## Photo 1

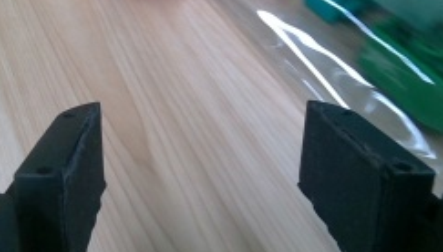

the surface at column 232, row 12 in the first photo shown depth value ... 18.3cm.
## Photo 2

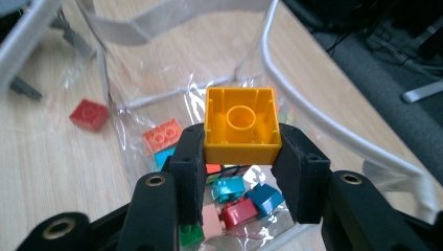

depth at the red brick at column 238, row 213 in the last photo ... 24.5cm.
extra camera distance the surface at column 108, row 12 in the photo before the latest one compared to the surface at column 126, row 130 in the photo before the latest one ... 3.3cm.
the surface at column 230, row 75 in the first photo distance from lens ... 16.3cm.
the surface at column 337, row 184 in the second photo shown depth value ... 6.4cm.
